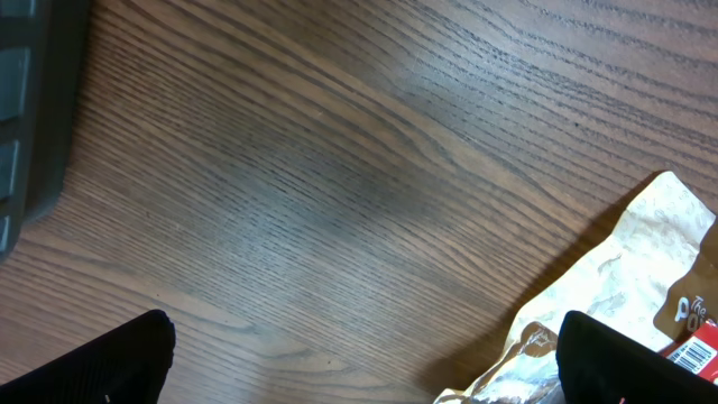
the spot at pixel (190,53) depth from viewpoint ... 16.9 cm.
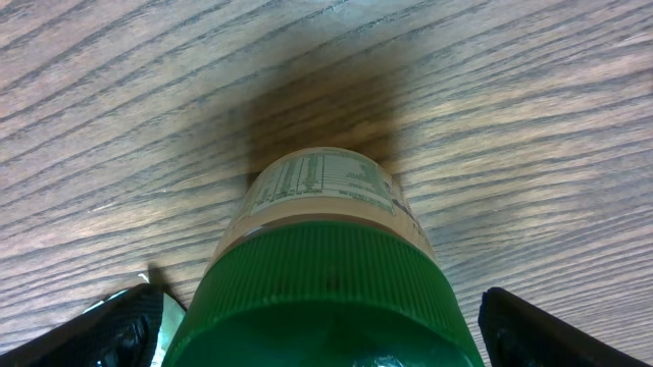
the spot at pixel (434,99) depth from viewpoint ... 12.2 cm.
